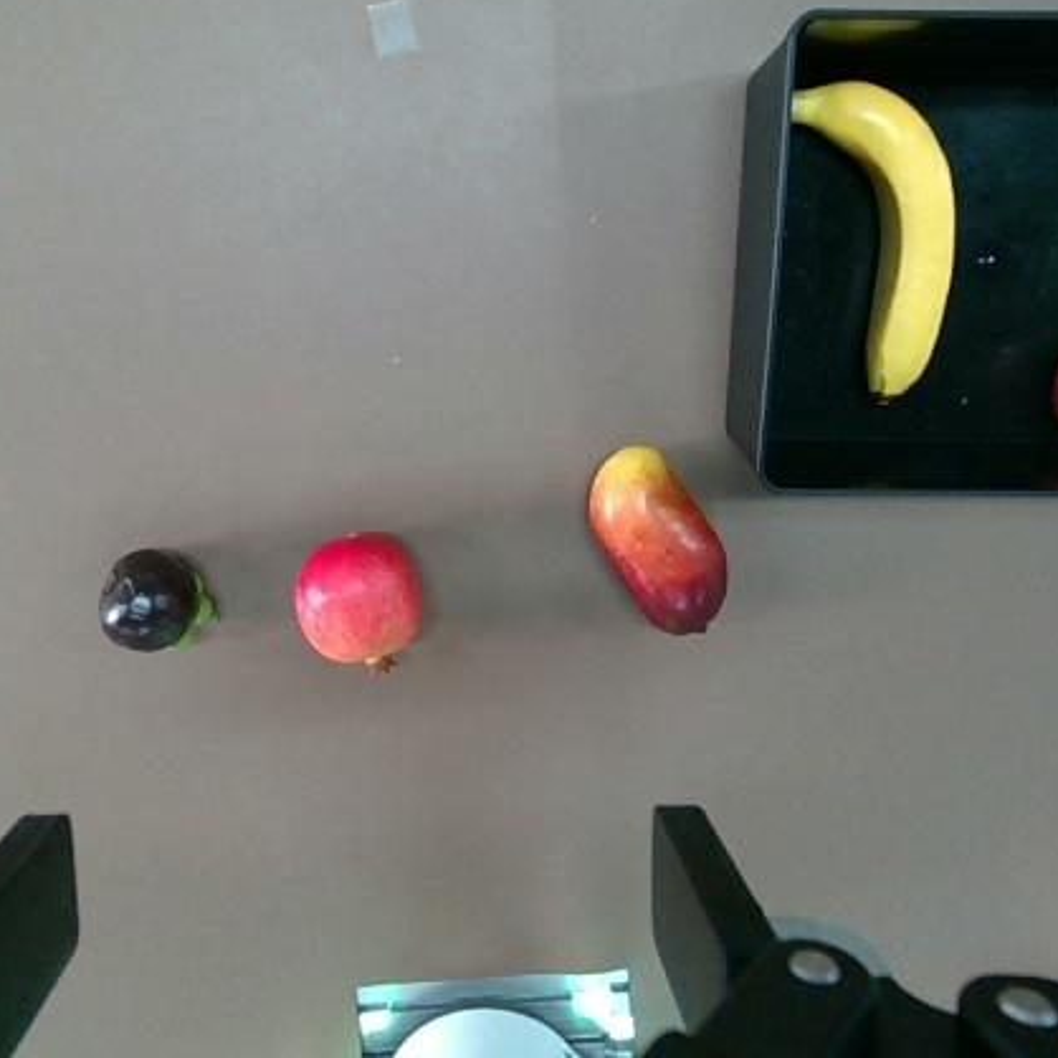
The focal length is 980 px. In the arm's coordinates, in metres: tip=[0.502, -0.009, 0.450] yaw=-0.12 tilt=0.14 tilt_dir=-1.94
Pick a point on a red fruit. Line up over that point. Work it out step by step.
Red fruit: pixel (666, 553)
Spot straight below the gripper: (438, 399)
Offset right in the picture ~ 0.134 m
Offset up in the picture ~ -0.084 m
Picture right, in the arm's axes = (cos(yaw), sin(yaw)) = (cos(-0.12), sin(-0.12)) = (0.993, -0.120)
Picture up, in the arm's axes = (-sin(yaw), cos(yaw)) = (0.120, 0.993)
Move = offset right * picture right + offset up * picture up = 0.134 * (0.993, -0.120) + (-0.084) * (0.120, 0.993) = (0.123, -0.099) m
New position = tip + move = (0.502, -0.009) + (0.123, -0.099) = (0.625, -0.108) m
Length of the move = sqrt(0.123**2 + (-0.099)**2) = 0.158 m
Lined up before moving (within 0.02 m)? 0.158 >= 0.02, so no
